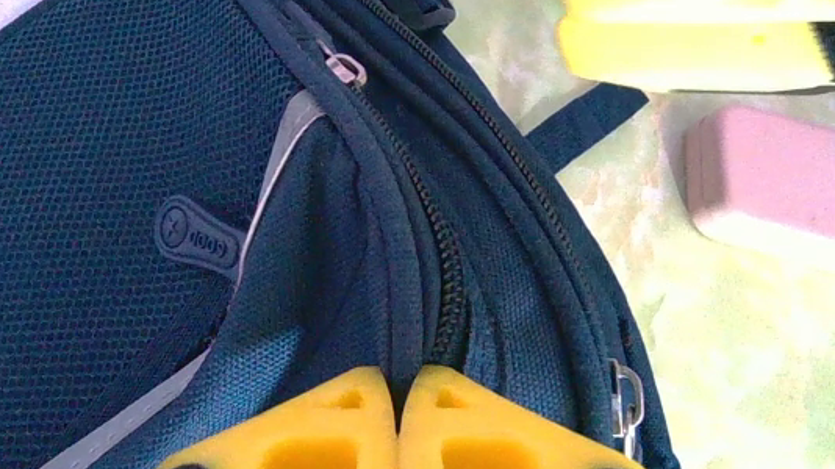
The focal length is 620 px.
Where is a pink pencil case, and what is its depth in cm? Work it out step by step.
Pixel: (777, 185)
Opposite edges: (776, 254), (811, 124)
Apparent size = sqrt((811 - 776)^2 + (254 - 124)^2) = 135 px
Real size ≈ 6.9 cm
Distance = focal length * real size / apparent size = 620 * 6.9 / 135 = 31.7 cm
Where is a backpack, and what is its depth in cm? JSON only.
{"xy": [208, 177], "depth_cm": 15.0}
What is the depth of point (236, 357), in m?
0.12
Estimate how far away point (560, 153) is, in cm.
29.8
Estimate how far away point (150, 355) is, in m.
0.14
